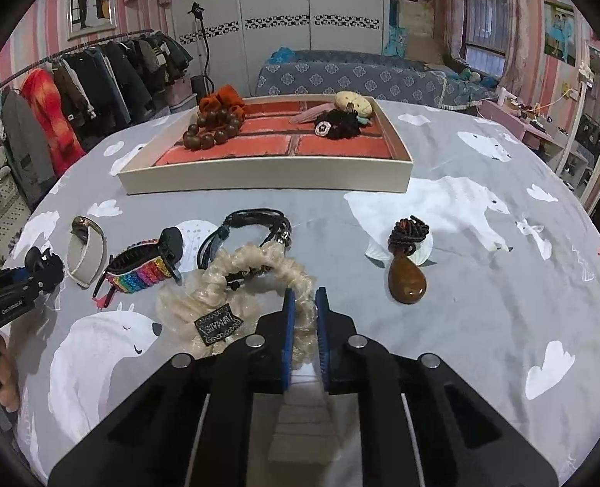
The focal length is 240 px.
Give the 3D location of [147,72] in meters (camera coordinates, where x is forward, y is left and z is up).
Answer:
(1.331, 1.324, 1.460)

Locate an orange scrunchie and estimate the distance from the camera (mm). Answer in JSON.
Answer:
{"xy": [222, 98], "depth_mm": 336}

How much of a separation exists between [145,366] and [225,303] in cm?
7.4

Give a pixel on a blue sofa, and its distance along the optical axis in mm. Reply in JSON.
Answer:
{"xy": [360, 79], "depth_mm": 1240}

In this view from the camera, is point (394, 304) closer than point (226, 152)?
Yes

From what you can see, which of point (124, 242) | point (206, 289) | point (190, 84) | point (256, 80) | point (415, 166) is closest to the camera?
point (206, 289)

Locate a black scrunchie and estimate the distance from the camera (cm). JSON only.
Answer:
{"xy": [339, 125], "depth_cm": 28.9}

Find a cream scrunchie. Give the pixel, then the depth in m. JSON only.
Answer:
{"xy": [233, 285], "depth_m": 0.137}

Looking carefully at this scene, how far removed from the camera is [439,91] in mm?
1228

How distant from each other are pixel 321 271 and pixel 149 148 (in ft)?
0.998

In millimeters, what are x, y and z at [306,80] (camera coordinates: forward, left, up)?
(1257, -42, 1034)

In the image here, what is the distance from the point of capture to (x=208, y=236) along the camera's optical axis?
0.184 m

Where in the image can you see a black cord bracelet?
[256, 227]

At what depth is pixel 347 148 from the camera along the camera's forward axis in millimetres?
274

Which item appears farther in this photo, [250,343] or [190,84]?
[190,84]

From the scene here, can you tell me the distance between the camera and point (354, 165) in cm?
19.7

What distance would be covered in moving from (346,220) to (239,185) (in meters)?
0.111

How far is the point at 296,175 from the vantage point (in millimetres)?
212

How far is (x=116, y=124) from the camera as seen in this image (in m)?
1.190

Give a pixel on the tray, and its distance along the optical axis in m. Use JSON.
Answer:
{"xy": [264, 177], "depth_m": 0.217}

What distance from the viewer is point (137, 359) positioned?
0.387ft

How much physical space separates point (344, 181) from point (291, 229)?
7.4 cm

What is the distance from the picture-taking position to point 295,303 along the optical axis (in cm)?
12.1
